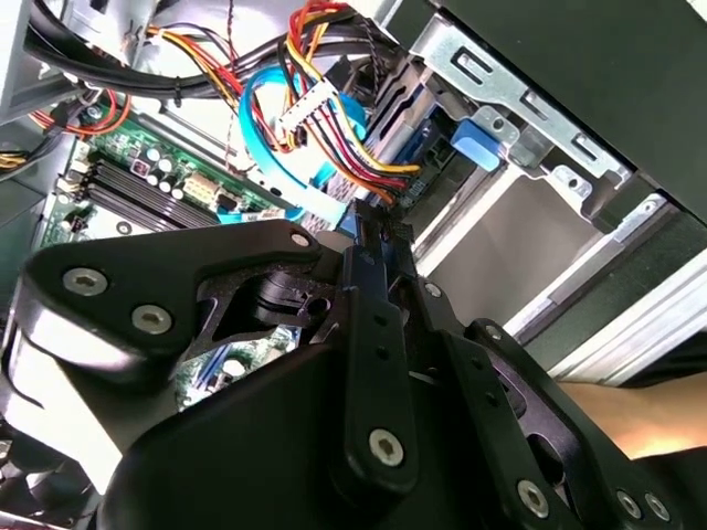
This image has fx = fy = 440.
Q: How far away from the viewer does the spot at (221,258) sit?
A. 5.9 cm
B. 9.0 cm
C. 13.7 cm
D. 20.8 cm
A: B
Q: Depth to the spot at (113,67), please.
A. 12.4 cm
B. 21.2 cm
A: B
Q: Estimate the distance between the camera and the spot at (218,187).
A. 6.4 cm
B. 14.0 cm
C. 30.7 cm
D. 2.9 cm
A: C
Q: What distance is the spot at (194,170) from the camera at?
A. 311.3 cm
B. 30.3 cm
C. 65.8 cm
D. 143.1 cm
A: B
Q: I'd like the distance from the camera to the spot at (340,433).
A. 3.2 cm
B. 6.4 cm
A: B
Q: What distance separates the spot at (486,399) from the camera?
A. 8.3 cm
B. 12.2 cm
A: A
